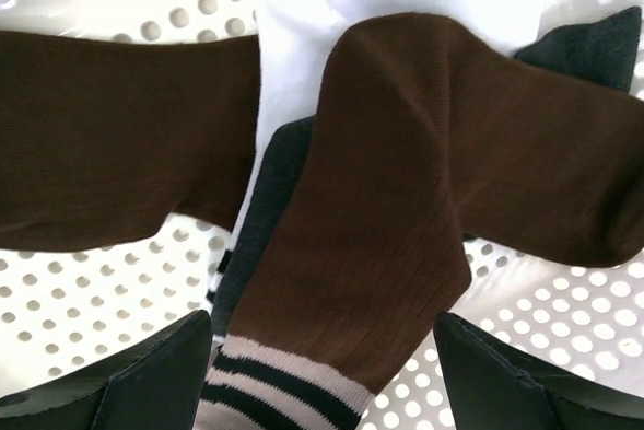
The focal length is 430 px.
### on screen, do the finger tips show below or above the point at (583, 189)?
Below.

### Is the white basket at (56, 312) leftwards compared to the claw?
Yes.

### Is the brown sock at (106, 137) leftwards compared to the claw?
Yes.

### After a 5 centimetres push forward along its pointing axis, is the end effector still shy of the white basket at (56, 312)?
No.

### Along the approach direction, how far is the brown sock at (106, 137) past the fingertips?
Roughly 5.7 centimetres.

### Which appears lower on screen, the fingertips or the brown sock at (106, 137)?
The fingertips.

